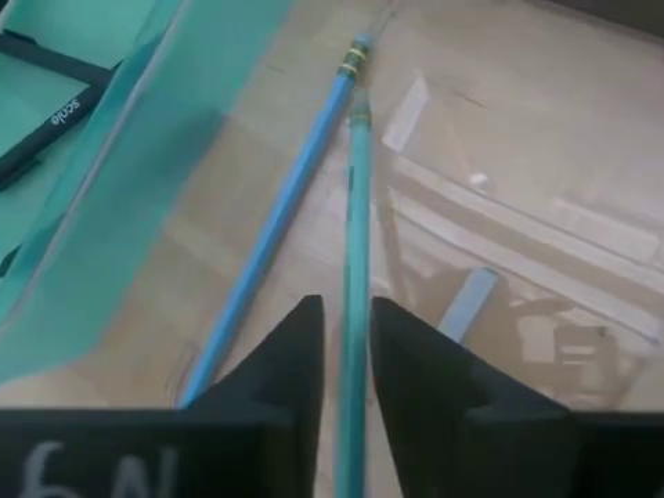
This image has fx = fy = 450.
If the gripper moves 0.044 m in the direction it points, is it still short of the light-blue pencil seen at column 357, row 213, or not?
Yes.
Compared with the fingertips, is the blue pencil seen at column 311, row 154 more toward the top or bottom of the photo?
Top.
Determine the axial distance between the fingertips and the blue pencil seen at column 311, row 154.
3.7 in.
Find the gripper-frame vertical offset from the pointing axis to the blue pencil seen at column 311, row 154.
1.1 in up.
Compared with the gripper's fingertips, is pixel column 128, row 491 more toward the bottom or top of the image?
Bottom.
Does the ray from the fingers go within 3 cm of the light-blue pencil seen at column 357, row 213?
Yes.
